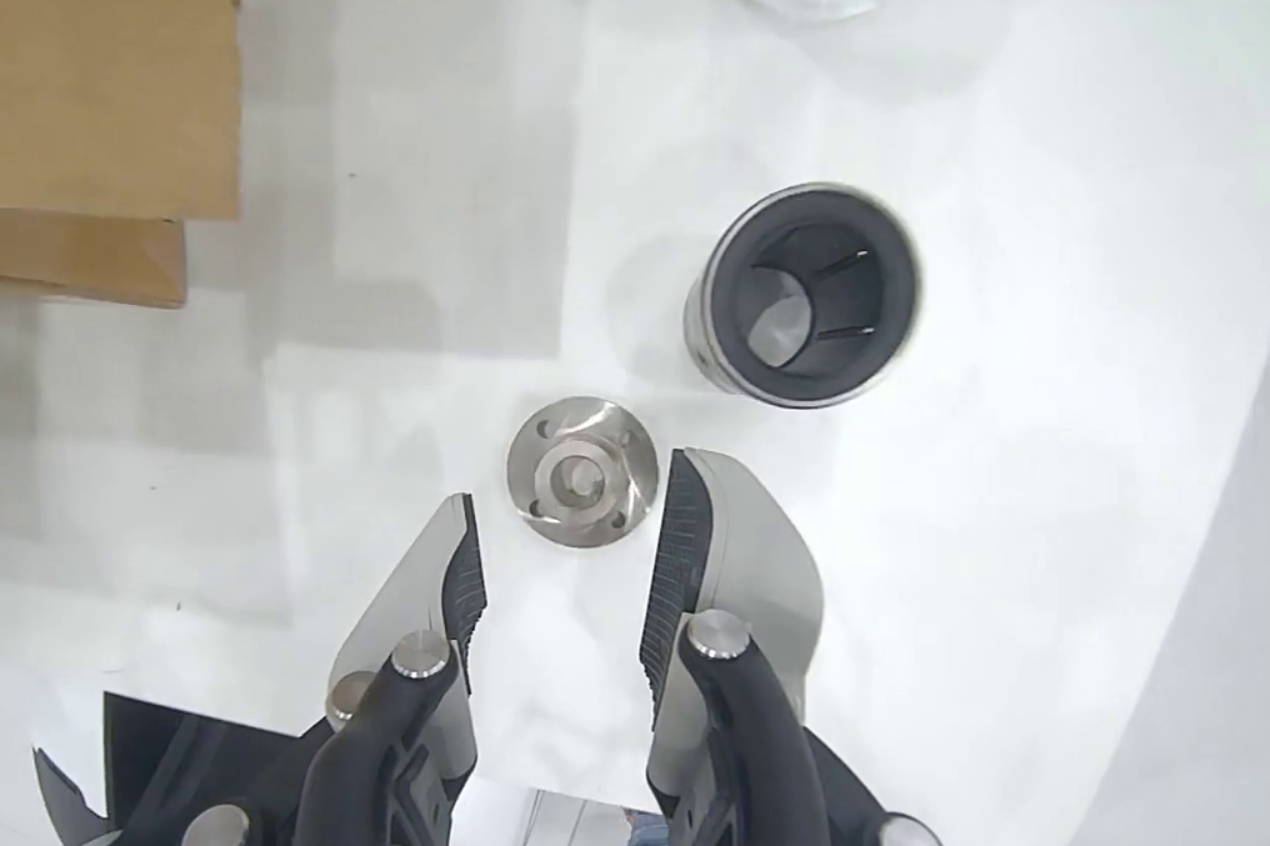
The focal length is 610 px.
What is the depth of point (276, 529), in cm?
25.3
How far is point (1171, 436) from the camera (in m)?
0.204
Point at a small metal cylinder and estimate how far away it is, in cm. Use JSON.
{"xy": [803, 306], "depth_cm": 20.7}
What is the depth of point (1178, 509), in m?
0.209
